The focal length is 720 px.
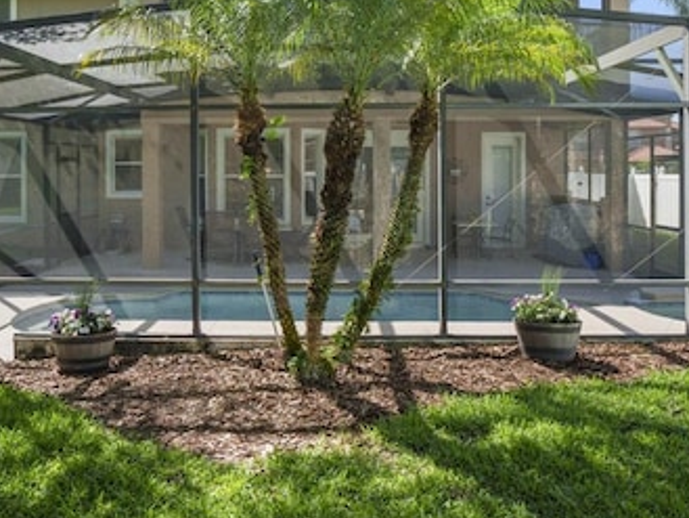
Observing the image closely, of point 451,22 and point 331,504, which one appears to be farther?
point 451,22

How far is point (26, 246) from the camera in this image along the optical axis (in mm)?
9703

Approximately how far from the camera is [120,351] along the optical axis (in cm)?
710

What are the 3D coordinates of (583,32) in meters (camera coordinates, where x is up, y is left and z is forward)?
(2.37, -2.49, 7.39)

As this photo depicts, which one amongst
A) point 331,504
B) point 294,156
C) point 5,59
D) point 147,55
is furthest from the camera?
point 294,156

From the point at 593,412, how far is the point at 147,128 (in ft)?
22.6

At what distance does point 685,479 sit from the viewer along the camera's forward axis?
416 centimetres

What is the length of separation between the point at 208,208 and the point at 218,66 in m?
3.77

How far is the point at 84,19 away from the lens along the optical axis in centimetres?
675

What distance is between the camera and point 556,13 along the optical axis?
6648 millimetres

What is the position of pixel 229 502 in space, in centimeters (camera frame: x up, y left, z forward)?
(-125, 60, 386)

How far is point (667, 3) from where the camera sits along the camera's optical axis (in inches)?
1122

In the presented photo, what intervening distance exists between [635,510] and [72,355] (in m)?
4.63

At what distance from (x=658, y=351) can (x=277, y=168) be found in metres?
5.58

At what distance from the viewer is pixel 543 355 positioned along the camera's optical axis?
22.1ft

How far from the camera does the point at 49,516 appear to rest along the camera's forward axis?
3.65m

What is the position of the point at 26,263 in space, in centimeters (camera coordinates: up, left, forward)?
(-4, 431, 960)

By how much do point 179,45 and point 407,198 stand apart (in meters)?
2.30

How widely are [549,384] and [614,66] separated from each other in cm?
435

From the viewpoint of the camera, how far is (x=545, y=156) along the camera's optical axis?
10.5 meters

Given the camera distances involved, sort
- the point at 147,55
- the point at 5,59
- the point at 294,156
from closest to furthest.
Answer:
the point at 147,55, the point at 5,59, the point at 294,156

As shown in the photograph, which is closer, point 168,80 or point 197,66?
point 197,66

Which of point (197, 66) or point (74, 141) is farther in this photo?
point (74, 141)
